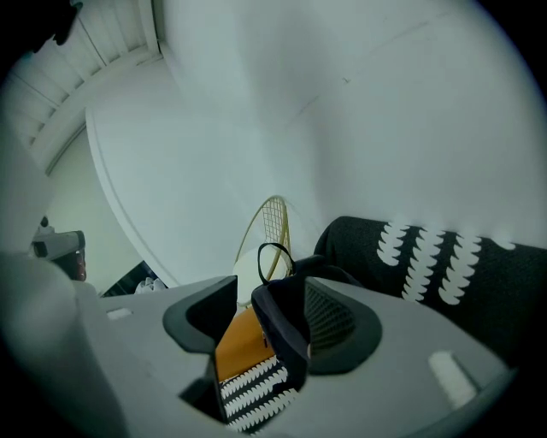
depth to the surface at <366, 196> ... 247 millimetres
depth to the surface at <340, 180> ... 283 millimetres
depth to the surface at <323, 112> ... 216 millimetres
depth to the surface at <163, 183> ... 906 millimetres
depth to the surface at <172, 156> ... 897 millimetres
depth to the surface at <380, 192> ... 213 millimetres
